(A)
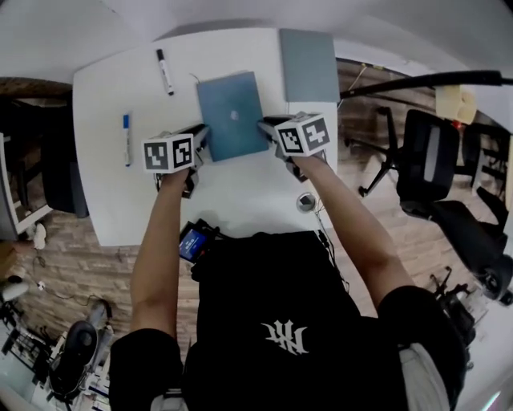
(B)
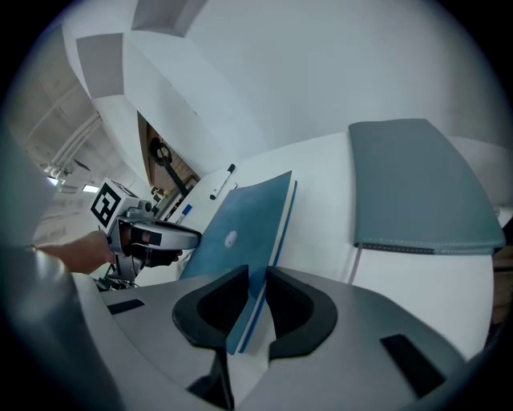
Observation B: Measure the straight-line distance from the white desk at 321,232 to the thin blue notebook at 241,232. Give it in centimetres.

9.1

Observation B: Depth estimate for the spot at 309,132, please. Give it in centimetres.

22.8

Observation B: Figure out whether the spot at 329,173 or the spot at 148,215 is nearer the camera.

spot at 329,173

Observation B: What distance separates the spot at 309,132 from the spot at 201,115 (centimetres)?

31.9

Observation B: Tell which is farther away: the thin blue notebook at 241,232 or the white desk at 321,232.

thin blue notebook

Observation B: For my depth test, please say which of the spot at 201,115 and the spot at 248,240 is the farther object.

spot at 201,115

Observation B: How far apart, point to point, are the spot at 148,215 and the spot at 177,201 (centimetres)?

119.8

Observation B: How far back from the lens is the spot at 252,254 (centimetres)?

12.4

